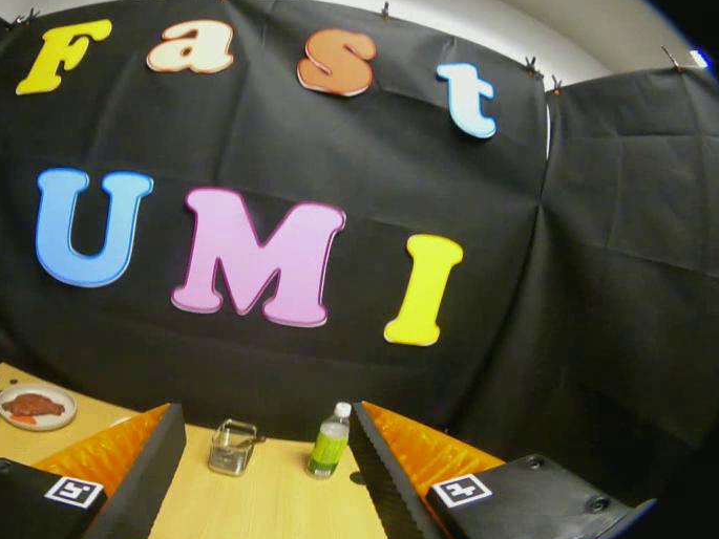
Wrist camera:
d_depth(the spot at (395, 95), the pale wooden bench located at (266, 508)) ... 39.4 centimetres
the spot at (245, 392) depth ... 74.4 centimetres
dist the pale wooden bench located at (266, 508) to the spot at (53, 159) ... 105.3 centimetres
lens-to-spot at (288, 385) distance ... 77.2 centimetres
